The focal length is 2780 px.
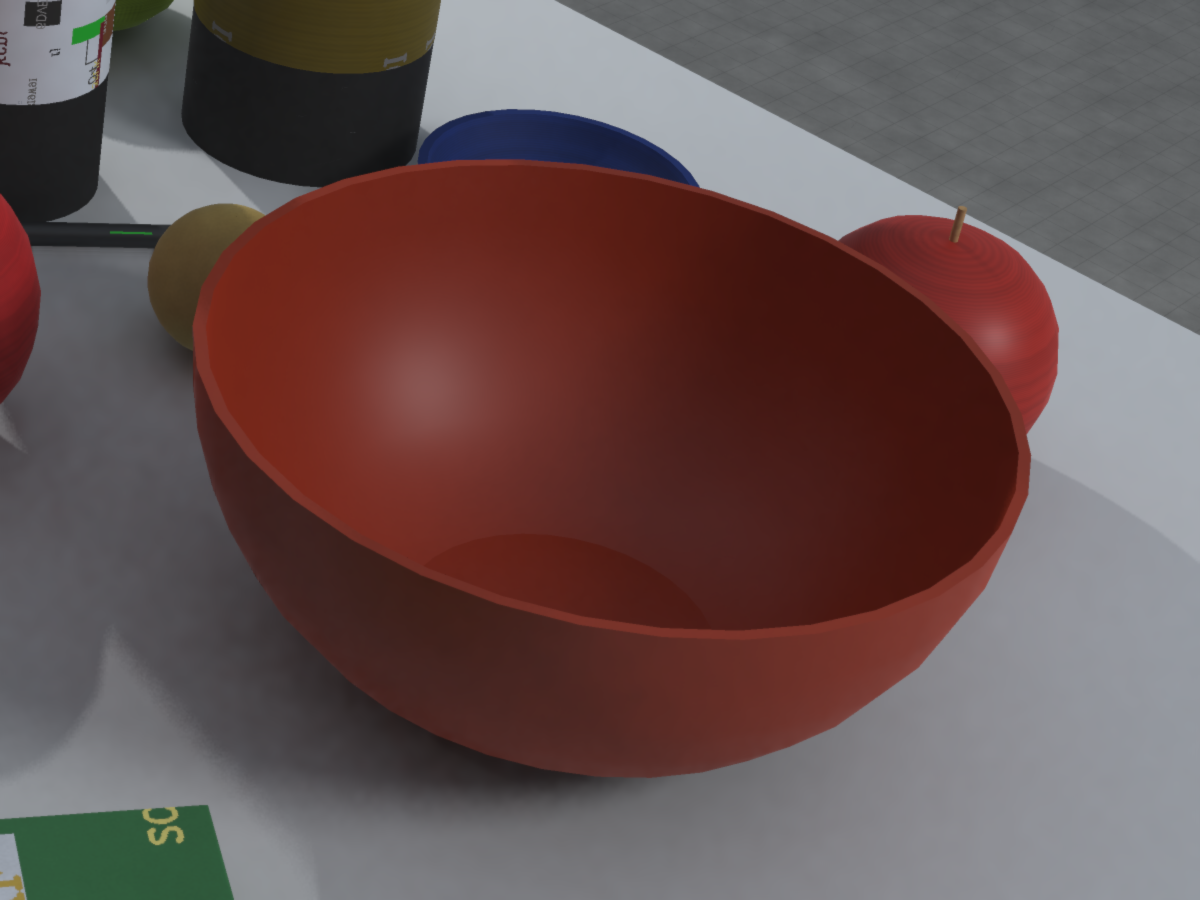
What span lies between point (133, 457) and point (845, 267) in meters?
0.193

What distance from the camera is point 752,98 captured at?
8.079ft

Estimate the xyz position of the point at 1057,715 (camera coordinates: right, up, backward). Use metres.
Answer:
(0.117, -0.068, -0.713)

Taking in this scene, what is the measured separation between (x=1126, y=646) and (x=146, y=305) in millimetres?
290

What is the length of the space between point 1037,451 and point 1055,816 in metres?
0.164

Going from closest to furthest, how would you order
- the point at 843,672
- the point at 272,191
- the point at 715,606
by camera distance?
the point at 843,672 → the point at 715,606 → the point at 272,191

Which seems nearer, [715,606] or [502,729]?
[502,729]

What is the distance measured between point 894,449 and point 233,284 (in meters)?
0.175

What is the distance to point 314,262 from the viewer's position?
70.4 cm

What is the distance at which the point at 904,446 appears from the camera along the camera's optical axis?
71.2 cm

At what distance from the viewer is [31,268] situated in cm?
69.8

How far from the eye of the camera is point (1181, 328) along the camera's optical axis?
0.894 meters

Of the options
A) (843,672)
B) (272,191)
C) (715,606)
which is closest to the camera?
(843,672)

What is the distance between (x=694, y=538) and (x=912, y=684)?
0.069m

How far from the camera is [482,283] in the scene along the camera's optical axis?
0.739 metres

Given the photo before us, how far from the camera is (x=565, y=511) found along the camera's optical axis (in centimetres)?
73.6

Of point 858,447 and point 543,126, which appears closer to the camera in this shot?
point 858,447

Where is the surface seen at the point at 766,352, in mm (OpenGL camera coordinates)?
(44, 26, -740)

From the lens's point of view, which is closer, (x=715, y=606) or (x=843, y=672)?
(x=843, y=672)

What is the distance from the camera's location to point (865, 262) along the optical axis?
2.360 feet

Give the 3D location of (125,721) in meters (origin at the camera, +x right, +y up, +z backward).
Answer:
(-0.110, -0.063, -0.646)

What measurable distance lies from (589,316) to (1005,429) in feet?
0.425

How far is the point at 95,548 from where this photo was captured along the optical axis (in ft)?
2.286
